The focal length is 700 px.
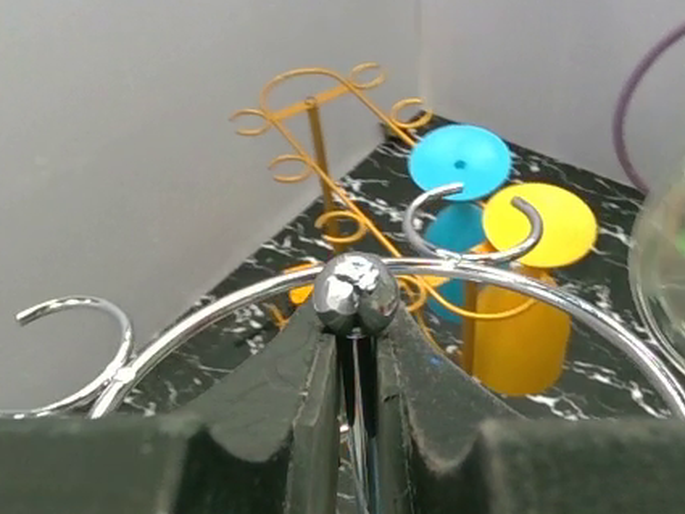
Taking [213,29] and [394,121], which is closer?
[213,29]

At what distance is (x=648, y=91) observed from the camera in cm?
88.3

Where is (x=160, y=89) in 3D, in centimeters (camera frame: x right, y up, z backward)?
(-18.9, 17.5, -72.3)

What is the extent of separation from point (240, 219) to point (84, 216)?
241mm

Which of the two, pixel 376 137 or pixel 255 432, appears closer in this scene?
pixel 255 432

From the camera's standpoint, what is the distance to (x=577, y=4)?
0.873 meters

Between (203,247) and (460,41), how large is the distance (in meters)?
0.495

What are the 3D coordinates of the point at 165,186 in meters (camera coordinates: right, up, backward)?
(-0.197, 0.080, -0.783)

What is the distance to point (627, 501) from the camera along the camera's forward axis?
3.2cm

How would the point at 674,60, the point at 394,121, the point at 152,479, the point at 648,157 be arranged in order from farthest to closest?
the point at 394,121 → the point at 648,157 → the point at 674,60 → the point at 152,479

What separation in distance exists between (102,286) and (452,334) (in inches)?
15.65

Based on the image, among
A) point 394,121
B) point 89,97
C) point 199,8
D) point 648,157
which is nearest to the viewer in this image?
point 89,97

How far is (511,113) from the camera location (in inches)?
41.49

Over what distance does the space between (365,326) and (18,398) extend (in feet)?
2.366

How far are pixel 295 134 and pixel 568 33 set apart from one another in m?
0.391

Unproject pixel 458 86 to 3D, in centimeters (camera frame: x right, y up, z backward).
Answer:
(18.6, 27.2, -109.0)

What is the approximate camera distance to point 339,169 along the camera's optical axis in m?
1.052

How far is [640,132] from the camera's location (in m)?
0.930

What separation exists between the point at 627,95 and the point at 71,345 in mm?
730

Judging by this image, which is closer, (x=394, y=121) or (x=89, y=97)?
(x=89, y=97)

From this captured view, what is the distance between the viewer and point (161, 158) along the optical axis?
76.1 centimetres

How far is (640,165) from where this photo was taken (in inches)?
37.91

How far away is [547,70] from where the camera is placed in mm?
963
